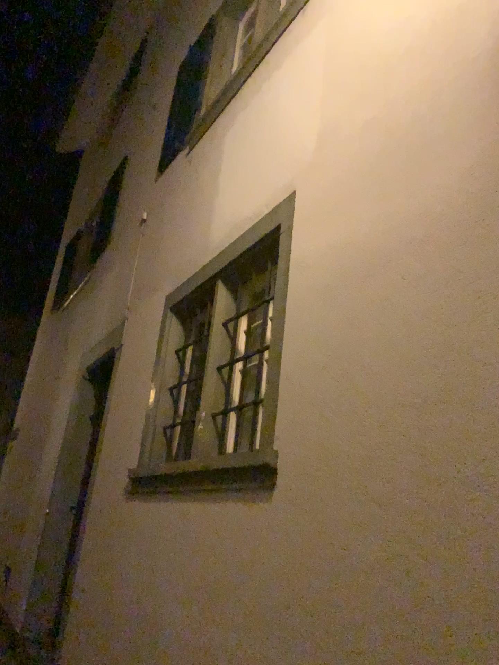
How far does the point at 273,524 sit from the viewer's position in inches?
87.8

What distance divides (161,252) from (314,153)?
2.48 metres

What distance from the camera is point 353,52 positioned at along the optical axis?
8.75 ft

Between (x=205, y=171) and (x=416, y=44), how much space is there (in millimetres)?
2396

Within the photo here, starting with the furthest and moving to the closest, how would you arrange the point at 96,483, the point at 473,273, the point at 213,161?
1. the point at 96,483
2. the point at 213,161
3. the point at 473,273

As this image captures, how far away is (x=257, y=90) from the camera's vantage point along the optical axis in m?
3.80

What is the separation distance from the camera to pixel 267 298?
308 cm

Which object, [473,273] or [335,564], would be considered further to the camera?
[335,564]

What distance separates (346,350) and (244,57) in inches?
113

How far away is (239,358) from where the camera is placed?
3158 millimetres

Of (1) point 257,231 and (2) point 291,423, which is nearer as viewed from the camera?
(2) point 291,423

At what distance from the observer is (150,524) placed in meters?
3.35

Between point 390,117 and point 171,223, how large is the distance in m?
2.96

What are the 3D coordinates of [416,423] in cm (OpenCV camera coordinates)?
(51, 30, 169)

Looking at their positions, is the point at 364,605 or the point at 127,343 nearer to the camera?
the point at 364,605

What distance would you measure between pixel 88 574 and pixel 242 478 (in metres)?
2.45

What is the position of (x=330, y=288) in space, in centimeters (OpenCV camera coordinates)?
(34, -16, 233)

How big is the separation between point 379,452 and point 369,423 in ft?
0.38

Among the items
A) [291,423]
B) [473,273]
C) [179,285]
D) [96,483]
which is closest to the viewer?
[473,273]

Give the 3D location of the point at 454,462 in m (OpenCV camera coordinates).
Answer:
(0.57, 0.38, 1.52)

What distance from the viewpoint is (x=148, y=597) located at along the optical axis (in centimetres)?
311

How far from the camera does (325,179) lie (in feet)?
8.52

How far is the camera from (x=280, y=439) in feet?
7.80
